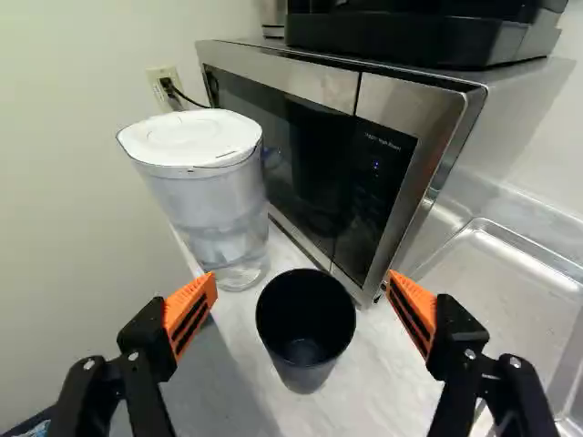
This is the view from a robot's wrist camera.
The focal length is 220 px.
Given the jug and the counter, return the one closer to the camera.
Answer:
the jug
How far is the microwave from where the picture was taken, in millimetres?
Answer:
approximately 215 mm
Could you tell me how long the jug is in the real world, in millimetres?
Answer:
approximately 250 mm
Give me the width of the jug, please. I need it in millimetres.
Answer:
approximately 128 mm
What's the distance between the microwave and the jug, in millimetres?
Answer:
approximately 160 mm
